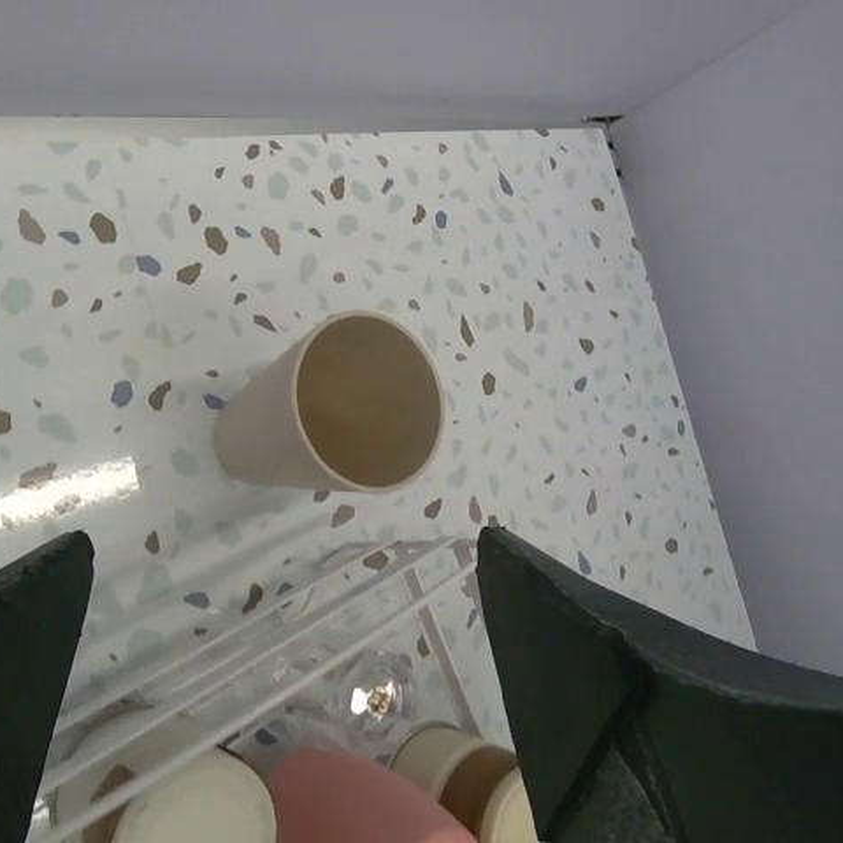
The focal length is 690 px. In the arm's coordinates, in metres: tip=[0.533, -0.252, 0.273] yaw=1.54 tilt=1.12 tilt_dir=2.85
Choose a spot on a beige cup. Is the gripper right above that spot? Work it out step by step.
Beige cup: pixel (339, 408)
Where the gripper would land: (72, 560)
Offset right in the picture ≈ 0.128 m
Offset up in the picture ≈ 0.086 m
Picture right, in the arm's axes = (cos(yaw), sin(yaw)) = (cos(1.54), sin(1.54)) = (0.031, 1.000)
Picture up, in the arm's axes = (-sin(yaw), cos(yaw)) = (-1.000, 0.031)
Move = offset right × picture right + offset up × picture up = 0.128 × (0.031, 1.000) + 0.086 × (-1.000, 0.031) = (-0.082, 0.131) m
Goal = tip + move = (0.533, -0.252) + (-0.082, 0.131) = (0.451, -0.121) m
Distance to move = √((-0.082)² + 0.131²) = 0.155 m
Lined up (within 0.02 m)? 0.155 ≥ 0.02, so no
